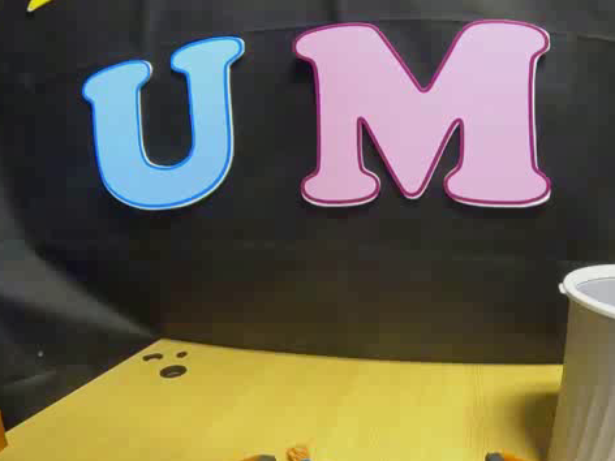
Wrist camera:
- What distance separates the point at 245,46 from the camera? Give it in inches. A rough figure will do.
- Around 25 in.
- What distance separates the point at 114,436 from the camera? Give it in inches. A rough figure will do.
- Around 19 in.
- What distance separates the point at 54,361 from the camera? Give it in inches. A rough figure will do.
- Around 31 in.
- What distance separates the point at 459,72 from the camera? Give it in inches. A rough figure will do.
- Around 21 in.
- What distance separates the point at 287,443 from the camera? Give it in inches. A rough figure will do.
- Around 18 in.
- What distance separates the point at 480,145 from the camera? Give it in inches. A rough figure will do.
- Around 22 in.
